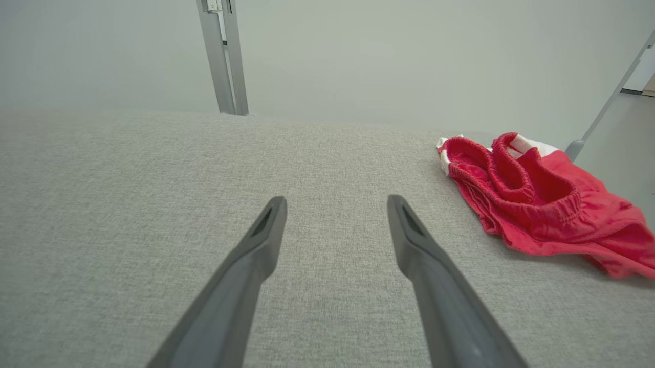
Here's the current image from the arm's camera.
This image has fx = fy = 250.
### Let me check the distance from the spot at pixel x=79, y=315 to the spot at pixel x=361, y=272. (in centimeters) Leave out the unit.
16.2

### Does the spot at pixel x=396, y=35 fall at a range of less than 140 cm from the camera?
Yep.

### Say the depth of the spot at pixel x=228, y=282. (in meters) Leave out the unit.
0.069

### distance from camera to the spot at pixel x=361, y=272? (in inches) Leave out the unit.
6.5

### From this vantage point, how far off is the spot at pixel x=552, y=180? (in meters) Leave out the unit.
0.190

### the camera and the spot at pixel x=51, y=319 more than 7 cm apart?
Yep.

